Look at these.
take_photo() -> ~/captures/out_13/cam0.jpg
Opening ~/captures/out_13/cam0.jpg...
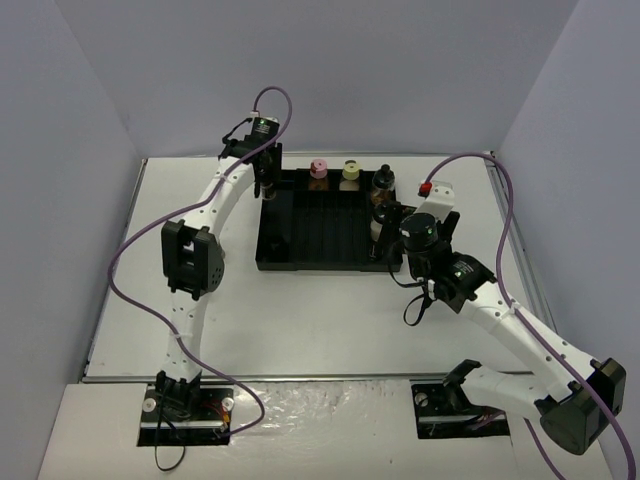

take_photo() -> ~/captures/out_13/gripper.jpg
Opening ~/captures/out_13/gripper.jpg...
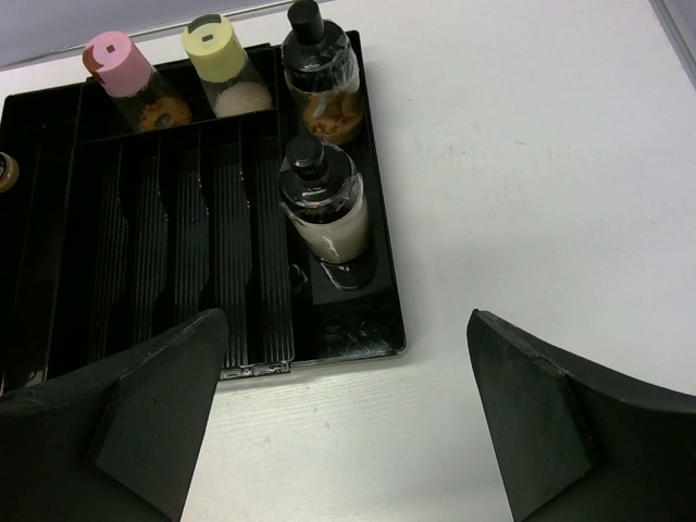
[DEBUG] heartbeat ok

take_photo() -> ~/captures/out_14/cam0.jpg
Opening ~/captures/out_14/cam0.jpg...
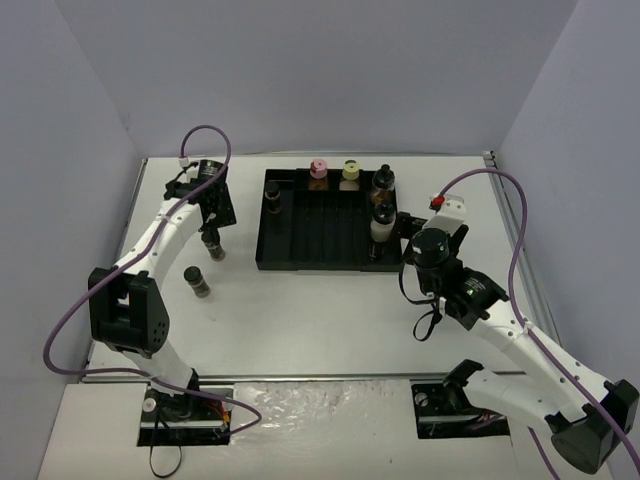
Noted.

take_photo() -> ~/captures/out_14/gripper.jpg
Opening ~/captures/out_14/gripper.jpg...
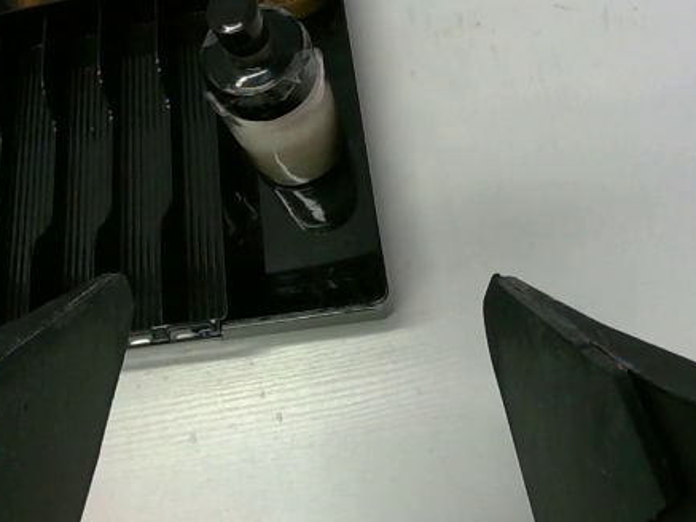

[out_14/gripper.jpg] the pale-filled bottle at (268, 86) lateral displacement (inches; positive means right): -0.7
